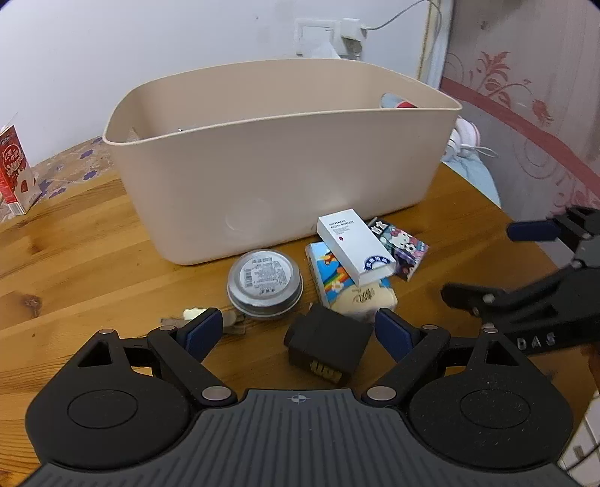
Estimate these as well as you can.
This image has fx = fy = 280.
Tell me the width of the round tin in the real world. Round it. 5 centimetres.
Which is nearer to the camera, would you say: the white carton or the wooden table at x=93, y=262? The white carton.
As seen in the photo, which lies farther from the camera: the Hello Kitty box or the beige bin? The Hello Kitty box.
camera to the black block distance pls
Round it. 14 centimetres.
